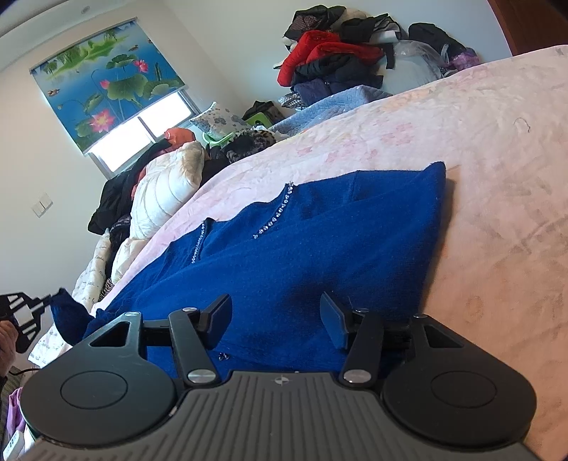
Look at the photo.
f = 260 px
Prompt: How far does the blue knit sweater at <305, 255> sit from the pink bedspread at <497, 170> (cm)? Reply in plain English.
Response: A straight line from the pink bedspread at <497, 170> to the blue knit sweater at <305, 255> would be 15.9 centimetres long.

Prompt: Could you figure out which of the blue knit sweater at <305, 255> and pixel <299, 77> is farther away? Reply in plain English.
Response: Given the blue knit sweater at <305, 255> and pixel <299, 77>, the farther one from the lens is pixel <299, 77>.

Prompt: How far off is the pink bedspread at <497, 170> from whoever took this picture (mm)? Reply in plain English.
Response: Along the camera's viewing axis, the pink bedspread at <497, 170> is 135 millimetres out.

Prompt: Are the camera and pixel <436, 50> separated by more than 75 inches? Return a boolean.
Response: false

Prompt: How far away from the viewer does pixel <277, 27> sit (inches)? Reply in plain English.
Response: The distance from the camera to pixel <277, 27> is 70.9 inches.

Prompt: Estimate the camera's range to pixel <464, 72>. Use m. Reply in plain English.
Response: In this image, the depth of pixel <464, 72> is roughly 0.298 metres.

